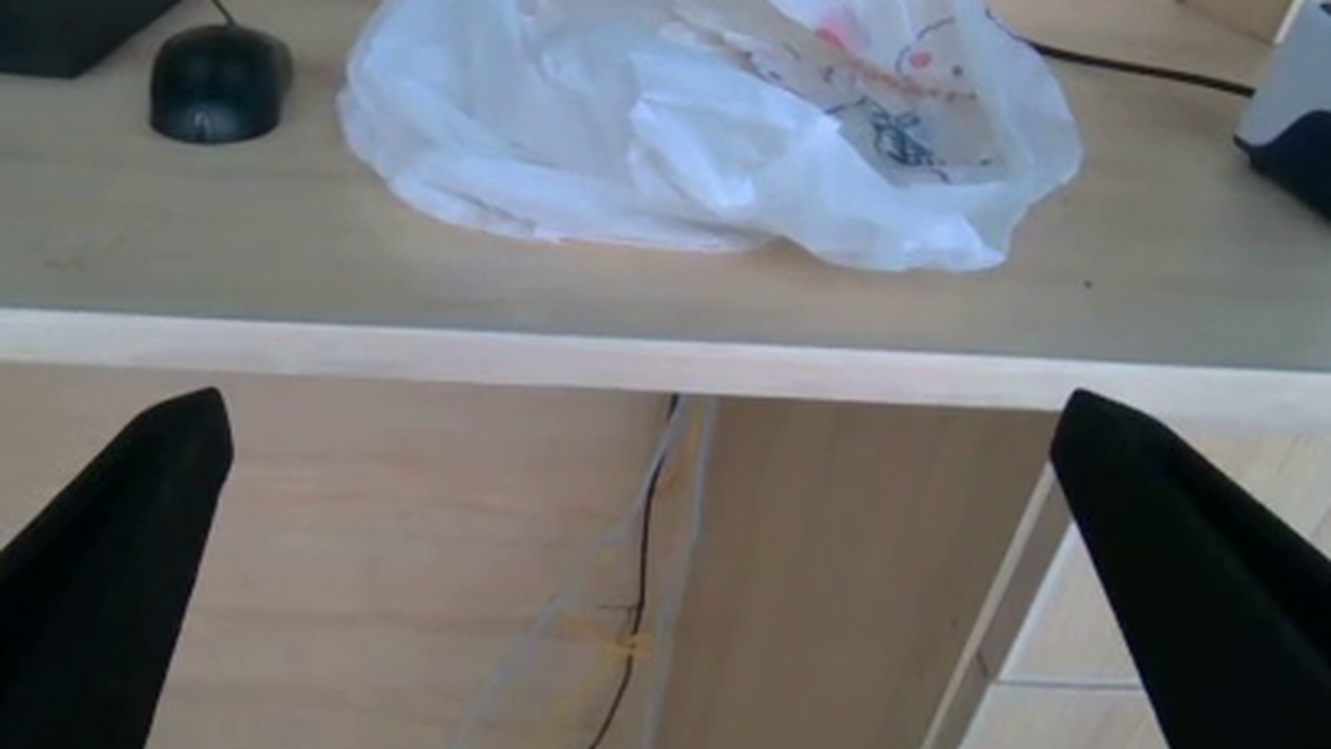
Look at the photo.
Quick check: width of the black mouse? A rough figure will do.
2 inches, roughly.
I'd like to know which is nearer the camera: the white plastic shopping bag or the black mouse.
I'd say the white plastic shopping bag.
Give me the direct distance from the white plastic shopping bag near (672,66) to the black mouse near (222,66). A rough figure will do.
~8 inches
